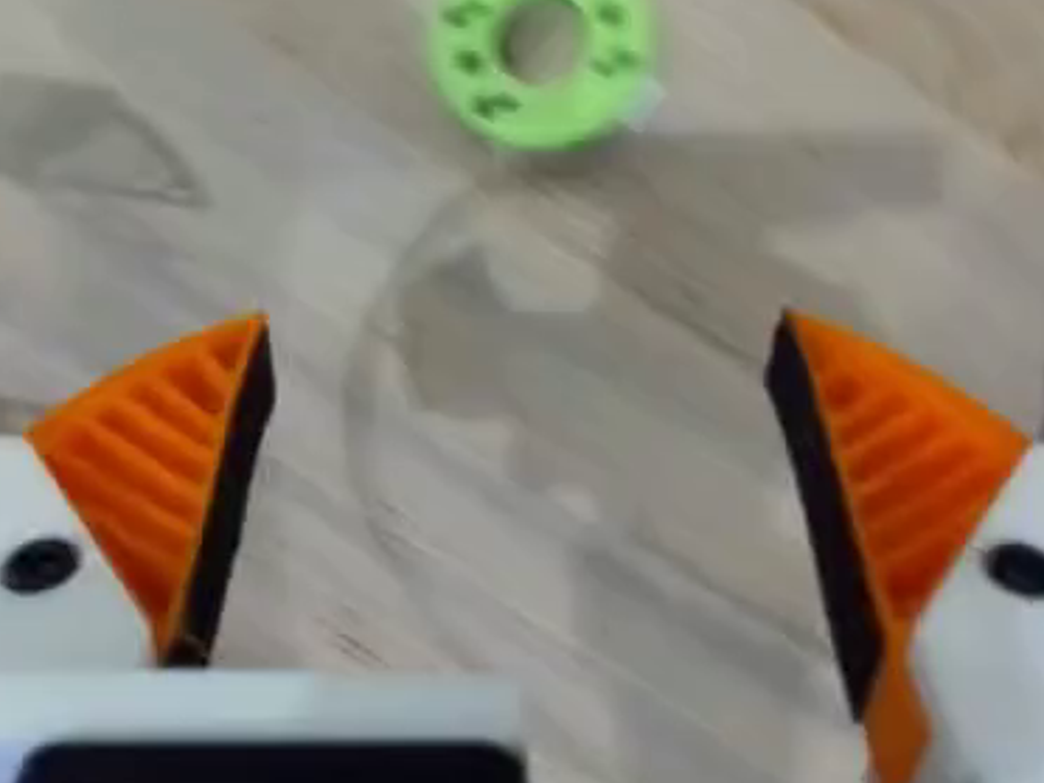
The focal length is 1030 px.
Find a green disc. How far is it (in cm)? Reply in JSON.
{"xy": [554, 113], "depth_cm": 41.0}
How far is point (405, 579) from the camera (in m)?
0.46
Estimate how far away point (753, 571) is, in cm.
45.0
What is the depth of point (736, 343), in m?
0.44
